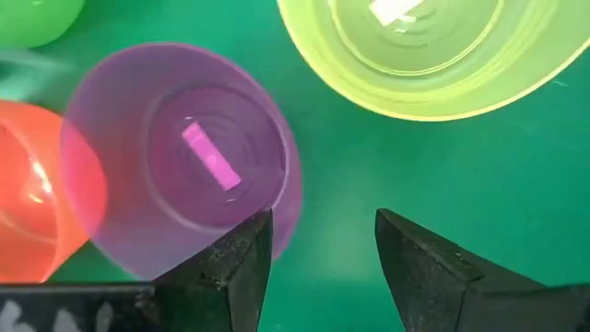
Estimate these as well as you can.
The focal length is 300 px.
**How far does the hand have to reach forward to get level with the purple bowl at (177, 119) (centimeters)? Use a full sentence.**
Moving straight along its axis, the tool tip reaches the level of the purple bowl at (177, 119) after 8.9cm.

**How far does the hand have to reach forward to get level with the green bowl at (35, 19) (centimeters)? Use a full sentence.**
Moving straight along its axis, the tool tip reaches the level of the green bowl at (35, 19) after 7.7cm.

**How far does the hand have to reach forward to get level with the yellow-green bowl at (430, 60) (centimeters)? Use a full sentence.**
Moving straight along its axis, the tool tip reaches the level of the yellow-green bowl at (430, 60) after 6.2cm.

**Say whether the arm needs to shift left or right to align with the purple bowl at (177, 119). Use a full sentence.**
Relative to the gripper, the purple bowl at (177, 119) is on the left.

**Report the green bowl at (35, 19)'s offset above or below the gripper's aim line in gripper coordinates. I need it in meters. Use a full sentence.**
The up/down offset of the green bowl at (35, 19) from the tool axis, in the end effector's frame, is 0.077m up.

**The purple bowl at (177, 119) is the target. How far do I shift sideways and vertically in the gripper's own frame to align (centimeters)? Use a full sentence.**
The in-plane displacement from the gripper axis to the purple bowl at (177, 119) amounts to 8.5cm to the left and 2.2cm up.

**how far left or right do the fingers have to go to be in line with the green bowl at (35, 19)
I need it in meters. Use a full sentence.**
The horizontal offset in the image from the tool tip to the green bowl at (35, 19) is 0.149m to the left.

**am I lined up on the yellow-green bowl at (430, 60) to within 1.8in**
no

